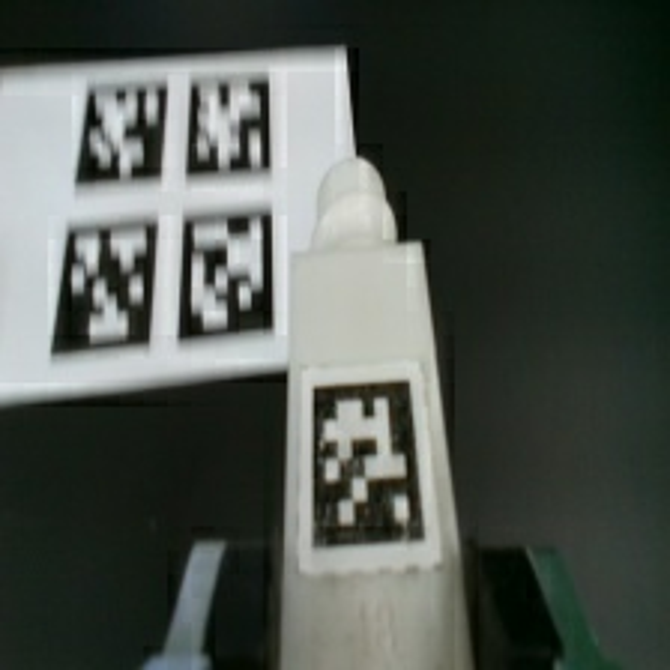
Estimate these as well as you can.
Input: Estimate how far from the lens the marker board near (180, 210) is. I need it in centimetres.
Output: 26.2
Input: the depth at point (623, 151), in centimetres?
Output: 29.0
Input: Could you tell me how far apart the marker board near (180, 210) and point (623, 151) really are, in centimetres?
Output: 26.4
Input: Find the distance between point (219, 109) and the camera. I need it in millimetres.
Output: 286
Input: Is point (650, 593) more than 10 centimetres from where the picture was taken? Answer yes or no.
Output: yes
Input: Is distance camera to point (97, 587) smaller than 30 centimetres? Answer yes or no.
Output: yes
